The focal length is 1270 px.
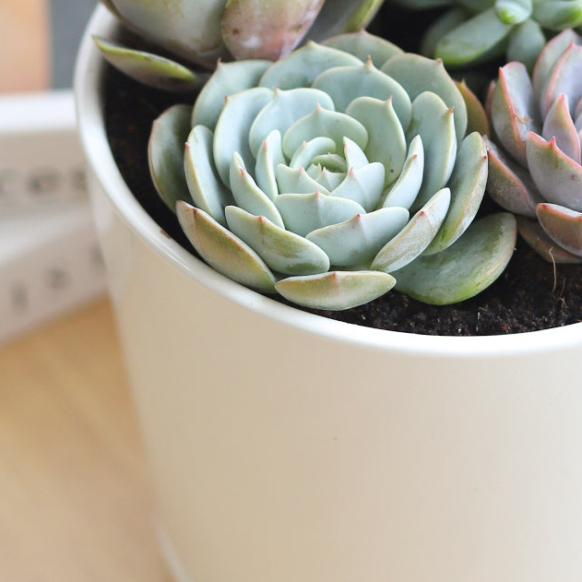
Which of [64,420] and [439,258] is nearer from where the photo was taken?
[439,258]

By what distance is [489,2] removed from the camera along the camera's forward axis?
0.44 meters

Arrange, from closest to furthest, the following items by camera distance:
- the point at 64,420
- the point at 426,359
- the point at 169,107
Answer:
the point at 426,359, the point at 169,107, the point at 64,420

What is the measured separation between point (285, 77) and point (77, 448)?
33 cm

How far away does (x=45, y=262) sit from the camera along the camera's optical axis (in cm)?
71

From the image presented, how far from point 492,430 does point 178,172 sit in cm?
13

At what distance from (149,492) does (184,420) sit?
0.21m

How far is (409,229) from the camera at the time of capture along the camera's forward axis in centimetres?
35

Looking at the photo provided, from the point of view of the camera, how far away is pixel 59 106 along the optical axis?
696 millimetres

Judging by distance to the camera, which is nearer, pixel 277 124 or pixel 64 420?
pixel 277 124

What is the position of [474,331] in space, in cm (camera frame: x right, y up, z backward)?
(6, -1, -39)

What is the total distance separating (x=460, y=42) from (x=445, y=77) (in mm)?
42

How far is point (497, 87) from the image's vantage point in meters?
0.40

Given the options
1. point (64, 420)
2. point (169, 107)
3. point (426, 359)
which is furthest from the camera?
point (64, 420)

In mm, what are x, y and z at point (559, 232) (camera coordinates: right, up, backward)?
(81, 18, -379)

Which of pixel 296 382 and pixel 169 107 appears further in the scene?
pixel 169 107

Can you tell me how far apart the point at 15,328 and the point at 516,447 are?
0.40 metres

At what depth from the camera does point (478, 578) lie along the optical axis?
44 cm

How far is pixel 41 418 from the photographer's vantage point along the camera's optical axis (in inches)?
26.9

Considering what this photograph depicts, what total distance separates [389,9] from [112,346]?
0.95 feet

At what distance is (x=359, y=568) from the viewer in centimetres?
44

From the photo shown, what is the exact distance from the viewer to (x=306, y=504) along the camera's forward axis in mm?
425

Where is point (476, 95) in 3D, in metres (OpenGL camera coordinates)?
(0.07, 0.07, -0.45)
